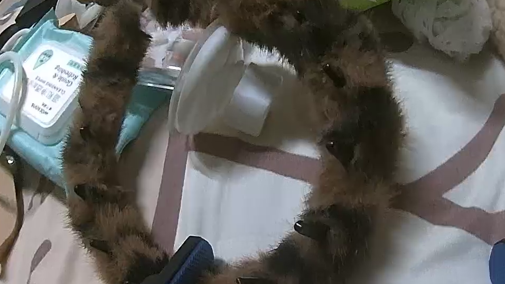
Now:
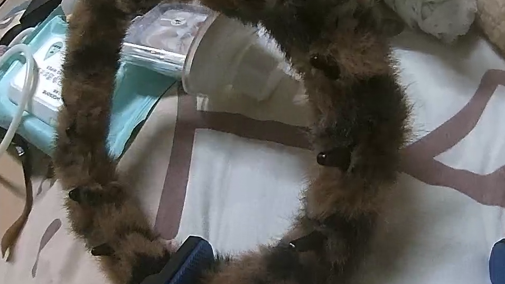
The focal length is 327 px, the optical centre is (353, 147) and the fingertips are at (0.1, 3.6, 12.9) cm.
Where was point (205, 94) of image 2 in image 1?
[197, 115]
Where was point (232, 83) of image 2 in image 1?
[226, 106]
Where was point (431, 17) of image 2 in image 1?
[444, 34]
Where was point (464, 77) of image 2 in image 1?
[476, 101]
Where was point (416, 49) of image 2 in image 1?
[425, 68]
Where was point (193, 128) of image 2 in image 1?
[185, 150]
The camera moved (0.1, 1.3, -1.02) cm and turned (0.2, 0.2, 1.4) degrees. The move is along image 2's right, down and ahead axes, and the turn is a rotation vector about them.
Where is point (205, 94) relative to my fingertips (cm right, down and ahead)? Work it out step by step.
In image 1: (197, 115)
Lens distortion: too large to triangulate
Depth by eye ≈ 14.6 cm
Right of the camera ≈ -7.2 cm
Down from the camera ≈ -2.6 cm
Offset = (right, down, depth) − fingertips = (-7.2, -2.6, 14.6) − (0.1, 3.6, 12.9) = (-7.3, -6.2, 1.7) cm
Would the fingertips close on that exact spot? no
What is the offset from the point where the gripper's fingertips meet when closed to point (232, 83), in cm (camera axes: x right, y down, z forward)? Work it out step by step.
In image 1: (226, 106)
Lens distortion: too large to triangulate
Depth by eye ≈ 14.0 cm
Right of the camera ≈ -5.5 cm
Down from the camera ≈ -2.9 cm
Offset = (right, down, depth) − fingertips = (-5.5, -2.9, 14.0) − (0.1, 3.6, 12.9) = (-5.6, -6.5, 1.1) cm
Would the fingertips close on that exact spot? no
